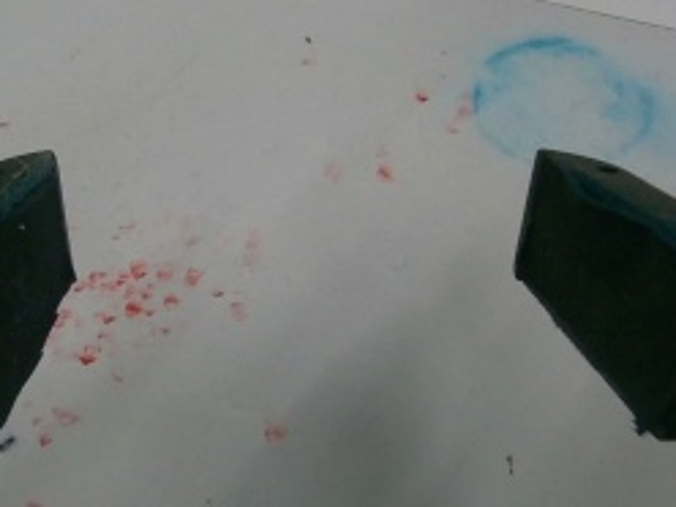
Of the two, the spot at pixel 336,298 and the spot at pixel 102,42, the one nearest the camera is the spot at pixel 336,298.
Of the two, the spot at pixel 489,243 and the spot at pixel 110,99, the one nearest the camera is the spot at pixel 489,243.
Of the two, the spot at pixel 377,273 and the spot at pixel 347,502, the one nearest the camera is the spot at pixel 347,502.
